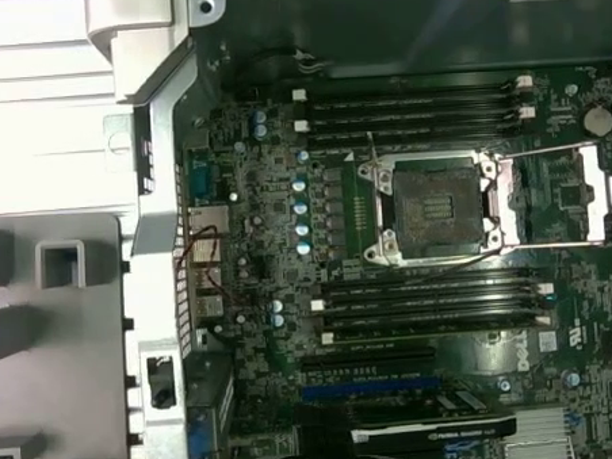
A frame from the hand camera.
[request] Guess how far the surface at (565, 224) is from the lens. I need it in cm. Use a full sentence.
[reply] The distance between the lens and the surface at (565, 224) is 36.7 cm.
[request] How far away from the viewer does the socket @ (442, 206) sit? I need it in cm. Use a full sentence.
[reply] Relative to the camera, the socket @ (442, 206) sits at a depth of 36.1 cm.
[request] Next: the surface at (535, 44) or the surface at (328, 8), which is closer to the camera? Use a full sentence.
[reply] Weighing the surface at (535, 44) against the surface at (328, 8) for camera distance, the nearer is the surface at (328, 8).
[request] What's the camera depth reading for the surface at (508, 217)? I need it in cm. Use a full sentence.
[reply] Looking through the camera, the surface at (508, 217) is about 35.3 cm away.
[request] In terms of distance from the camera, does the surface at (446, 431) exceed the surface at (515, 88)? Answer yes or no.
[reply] no
